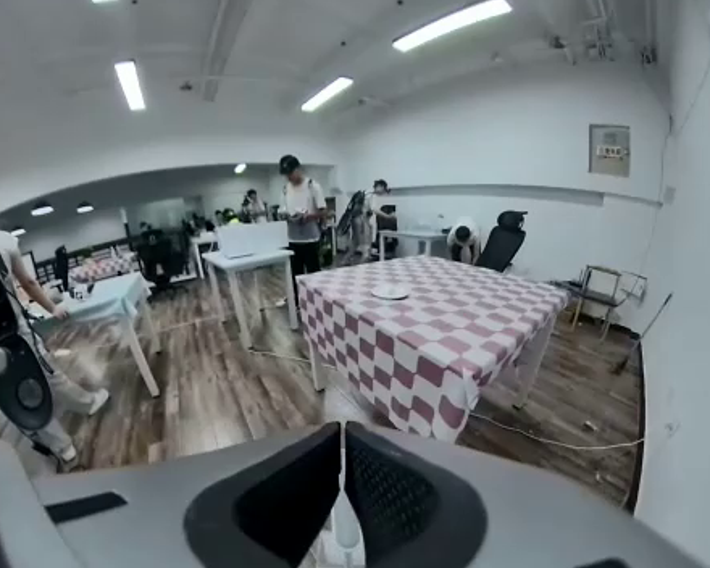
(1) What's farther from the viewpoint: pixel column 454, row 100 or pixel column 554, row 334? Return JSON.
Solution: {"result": "pixel column 454, row 100"}
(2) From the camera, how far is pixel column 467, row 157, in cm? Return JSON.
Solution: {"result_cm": 316}
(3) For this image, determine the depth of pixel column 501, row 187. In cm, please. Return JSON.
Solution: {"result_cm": 294}
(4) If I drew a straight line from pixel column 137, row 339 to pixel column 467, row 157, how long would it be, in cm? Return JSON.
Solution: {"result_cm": 471}
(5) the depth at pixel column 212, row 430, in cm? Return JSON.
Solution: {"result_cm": 110}
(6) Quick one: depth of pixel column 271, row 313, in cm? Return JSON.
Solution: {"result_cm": 263}
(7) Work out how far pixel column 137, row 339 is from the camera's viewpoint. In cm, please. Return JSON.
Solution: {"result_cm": 202}
